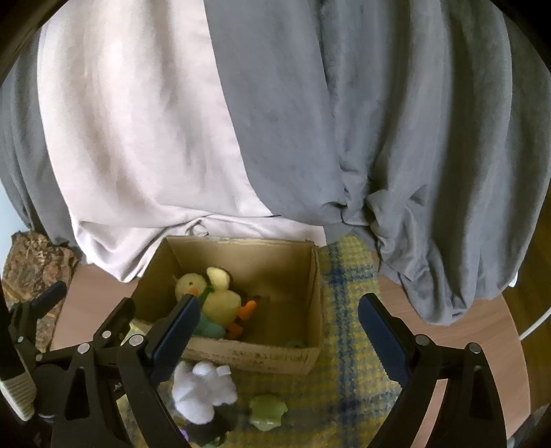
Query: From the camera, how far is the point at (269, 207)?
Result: 46.0 centimeters
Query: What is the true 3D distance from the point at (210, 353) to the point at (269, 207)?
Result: 32.0 centimeters
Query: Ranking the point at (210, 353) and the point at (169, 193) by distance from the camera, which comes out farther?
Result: The point at (169, 193)
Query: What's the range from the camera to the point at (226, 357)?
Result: 22.3 centimeters
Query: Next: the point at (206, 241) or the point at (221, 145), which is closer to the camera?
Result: The point at (206, 241)
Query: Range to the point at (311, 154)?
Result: 29.8 centimeters
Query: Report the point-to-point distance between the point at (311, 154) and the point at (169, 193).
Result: 26.6 centimeters
